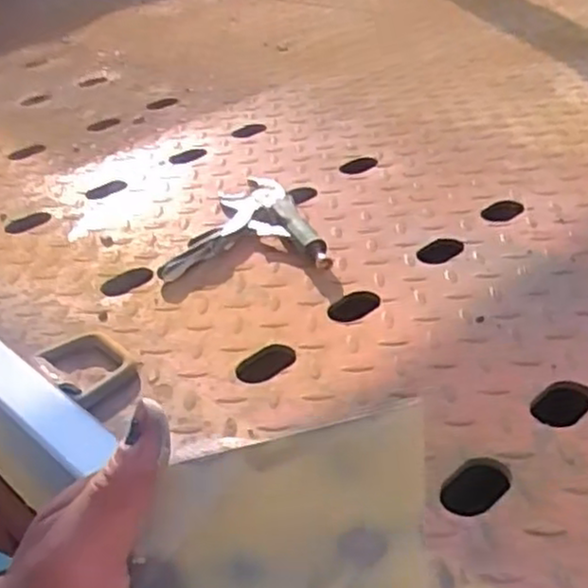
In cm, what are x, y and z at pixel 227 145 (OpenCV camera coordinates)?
(-9.2, -20.3, 104.2)

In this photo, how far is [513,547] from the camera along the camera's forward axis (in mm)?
453

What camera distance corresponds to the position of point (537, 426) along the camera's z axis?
53.7 centimetres

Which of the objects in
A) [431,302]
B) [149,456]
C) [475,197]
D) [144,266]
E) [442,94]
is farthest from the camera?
[442,94]

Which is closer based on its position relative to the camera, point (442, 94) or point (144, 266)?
point (144, 266)

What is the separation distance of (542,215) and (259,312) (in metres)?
0.330

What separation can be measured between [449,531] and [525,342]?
213mm

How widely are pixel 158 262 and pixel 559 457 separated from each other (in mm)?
432

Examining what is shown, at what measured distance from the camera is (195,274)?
2.446 feet

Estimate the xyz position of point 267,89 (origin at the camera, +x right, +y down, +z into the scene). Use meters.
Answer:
(-0.044, -0.329, 1.236)

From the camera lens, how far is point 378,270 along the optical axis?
2.415 feet

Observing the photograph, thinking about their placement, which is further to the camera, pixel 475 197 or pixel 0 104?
pixel 0 104

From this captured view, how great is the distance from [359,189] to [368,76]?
1.315ft

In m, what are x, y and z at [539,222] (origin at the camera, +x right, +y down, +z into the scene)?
(0.251, -0.073, 0.797)

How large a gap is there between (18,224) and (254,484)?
0.675 meters

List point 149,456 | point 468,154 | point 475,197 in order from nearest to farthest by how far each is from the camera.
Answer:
point 149,456, point 475,197, point 468,154

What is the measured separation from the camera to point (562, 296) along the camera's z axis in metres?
0.673

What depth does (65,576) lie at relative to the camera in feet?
0.905

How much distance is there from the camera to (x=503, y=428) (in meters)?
0.535

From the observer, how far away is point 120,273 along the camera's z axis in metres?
0.769

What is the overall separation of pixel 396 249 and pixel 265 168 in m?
0.267

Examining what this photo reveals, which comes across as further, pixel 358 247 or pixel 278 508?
pixel 358 247

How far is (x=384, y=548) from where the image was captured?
0.916 feet
